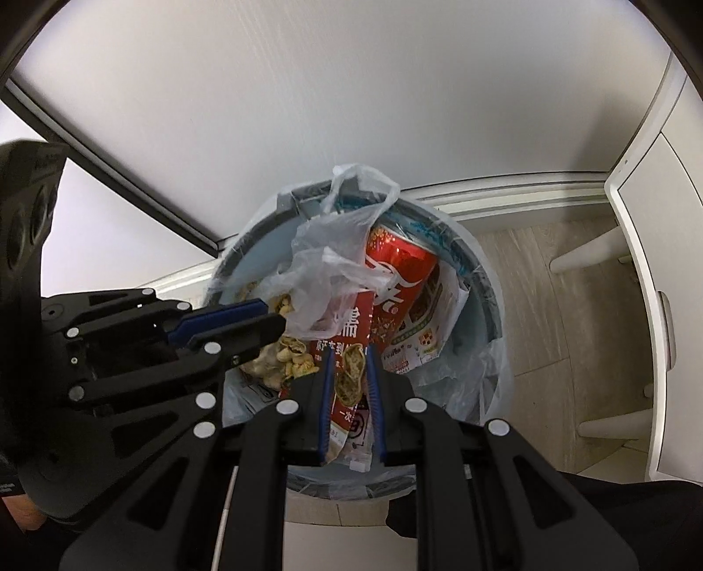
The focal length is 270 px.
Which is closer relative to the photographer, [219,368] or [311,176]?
[219,368]

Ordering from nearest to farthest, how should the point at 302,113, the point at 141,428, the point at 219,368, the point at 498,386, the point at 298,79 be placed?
the point at 141,428, the point at 219,368, the point at 498,386, the point at 298,79, the point at 302,113

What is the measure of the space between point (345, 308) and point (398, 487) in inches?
5.38

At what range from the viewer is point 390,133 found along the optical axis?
1.035ft

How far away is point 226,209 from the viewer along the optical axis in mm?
418

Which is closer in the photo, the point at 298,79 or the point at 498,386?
the point at 498,386

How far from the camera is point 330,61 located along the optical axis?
8.01 inches

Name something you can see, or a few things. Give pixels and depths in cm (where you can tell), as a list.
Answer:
- red can [404, 272]: 19.6 cm
- crumpled clear plastic bag [325, 272]

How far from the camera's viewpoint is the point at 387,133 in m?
0.32

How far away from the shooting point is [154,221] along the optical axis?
0.35 metres

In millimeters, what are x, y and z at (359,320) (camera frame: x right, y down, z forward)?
(7, 20, 187)

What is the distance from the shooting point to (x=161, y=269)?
51.5 cm

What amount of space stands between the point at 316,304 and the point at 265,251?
85 mm

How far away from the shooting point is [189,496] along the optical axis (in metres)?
0.04

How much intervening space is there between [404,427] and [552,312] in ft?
1.71

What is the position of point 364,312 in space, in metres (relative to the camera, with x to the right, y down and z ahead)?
(0.011, 0.014, 0.184)

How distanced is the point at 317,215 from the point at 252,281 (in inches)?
3.66

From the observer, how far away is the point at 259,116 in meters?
0.26
